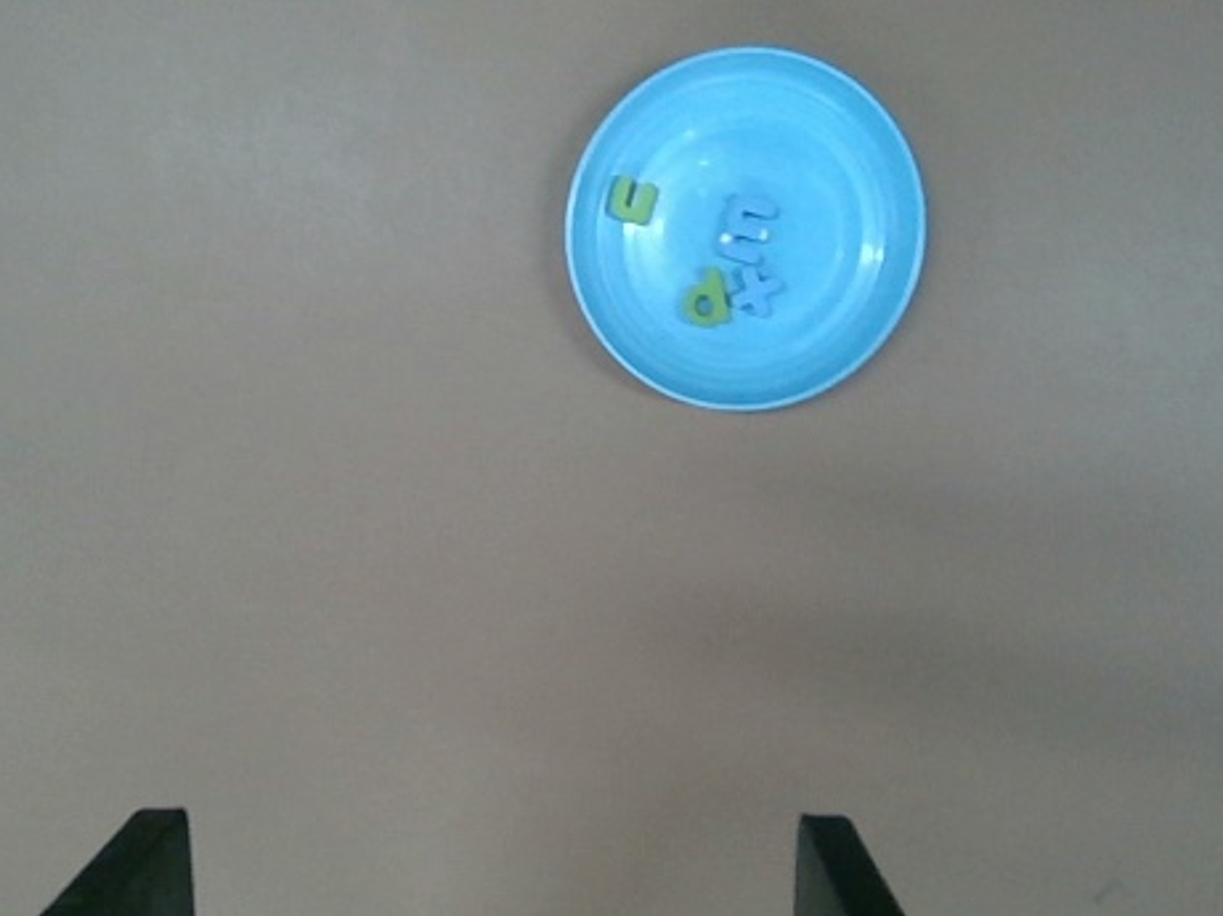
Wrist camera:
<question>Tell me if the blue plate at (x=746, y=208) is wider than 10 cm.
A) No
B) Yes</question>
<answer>B</answer>
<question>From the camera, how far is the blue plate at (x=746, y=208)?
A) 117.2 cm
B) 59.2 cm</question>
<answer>B</answer>
